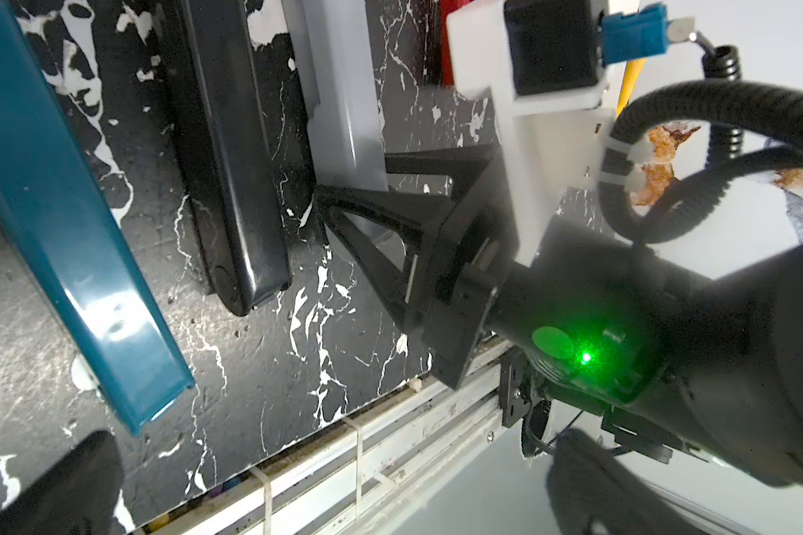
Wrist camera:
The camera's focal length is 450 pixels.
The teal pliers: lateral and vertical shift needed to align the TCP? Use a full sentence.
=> To aim the arm at the teal pliers, jog it 0.084 m to the left and 0.030 m up.
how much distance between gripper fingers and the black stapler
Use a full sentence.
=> The gap from the gripper tips to the black stapler is around 0.110 m.
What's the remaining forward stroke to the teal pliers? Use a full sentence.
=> For the fingertips to be even with the teal pliers, the arm must advance 0.049 m.
